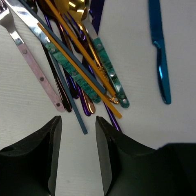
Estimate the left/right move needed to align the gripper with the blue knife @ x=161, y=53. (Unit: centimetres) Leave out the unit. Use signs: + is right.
+12.9

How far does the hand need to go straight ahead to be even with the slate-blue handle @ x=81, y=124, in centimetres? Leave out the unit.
5.2

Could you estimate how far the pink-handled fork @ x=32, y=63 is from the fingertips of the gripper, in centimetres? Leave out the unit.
13.4

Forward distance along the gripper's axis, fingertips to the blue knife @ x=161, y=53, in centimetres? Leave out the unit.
13.5

